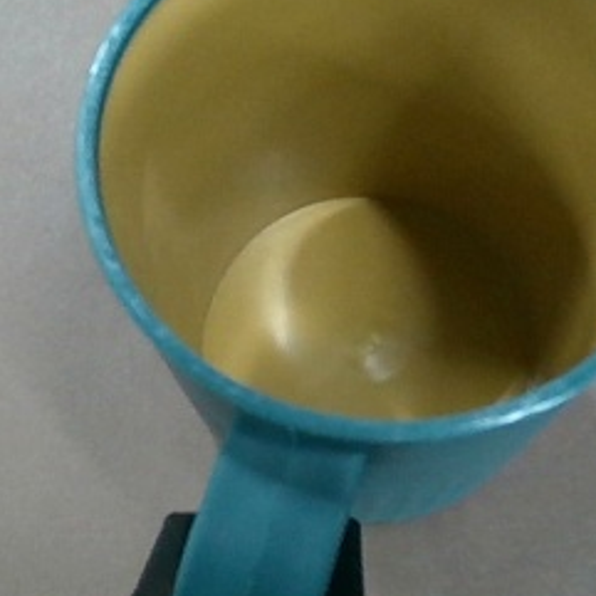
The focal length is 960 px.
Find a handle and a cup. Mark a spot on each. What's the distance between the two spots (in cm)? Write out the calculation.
Handle: pixel (280, 490), depth: about 11.7 cm
Cup: pixel (396, 144), depth: about 19.5 cm
Difference in the image plane: about 5.5 cm
Depth difference = 19.5 - 11.7 = 7.8 cm
Total distance = sqrt(difference in the image plane^2 + depth difference^2) = sqrt(5.5^2 + 7.8^2) = 9.5 cm
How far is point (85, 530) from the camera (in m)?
0.205
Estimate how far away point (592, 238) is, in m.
0.162
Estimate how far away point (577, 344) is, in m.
0.159
